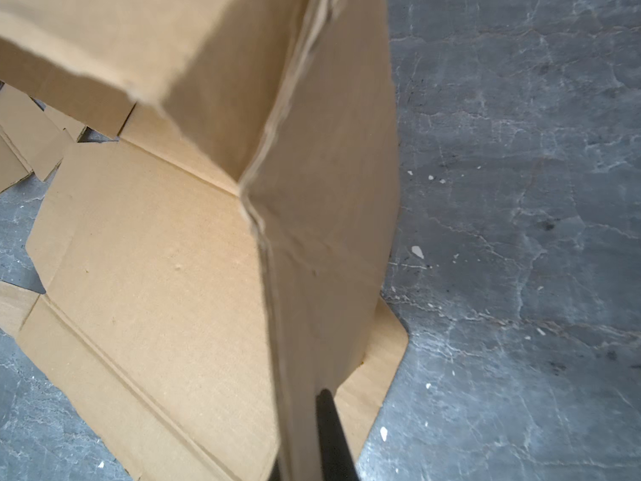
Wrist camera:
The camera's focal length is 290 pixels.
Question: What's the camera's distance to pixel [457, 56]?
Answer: About 19.6 cm

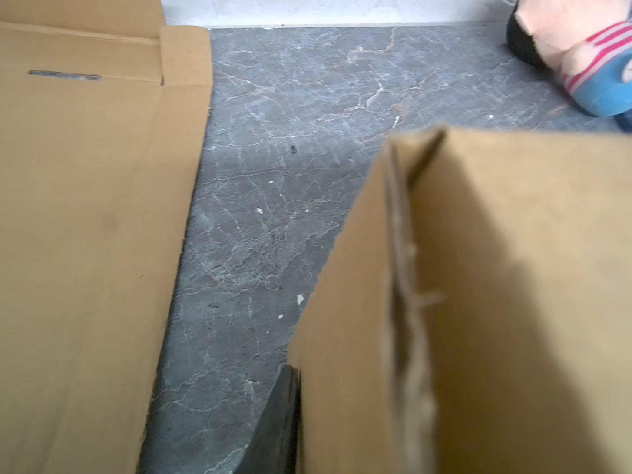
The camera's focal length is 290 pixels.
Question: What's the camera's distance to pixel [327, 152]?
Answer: About 25.3 cm

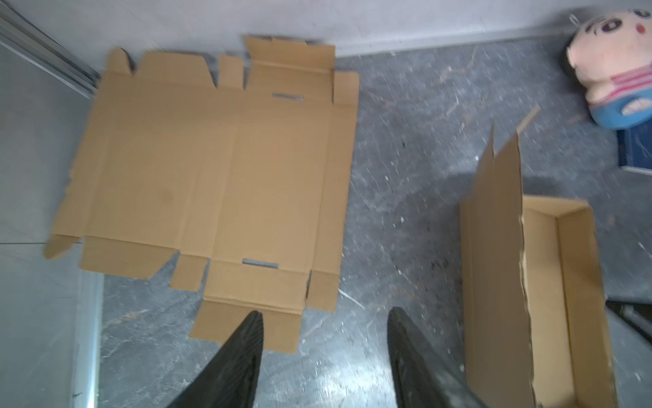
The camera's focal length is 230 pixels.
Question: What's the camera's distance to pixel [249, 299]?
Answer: About 34.8 cm

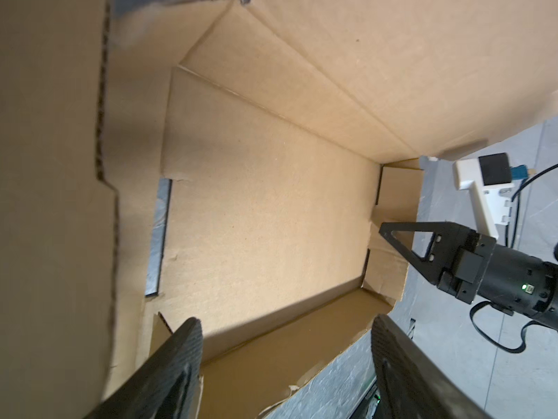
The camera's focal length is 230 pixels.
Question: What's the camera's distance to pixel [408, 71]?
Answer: About 11.1 cm

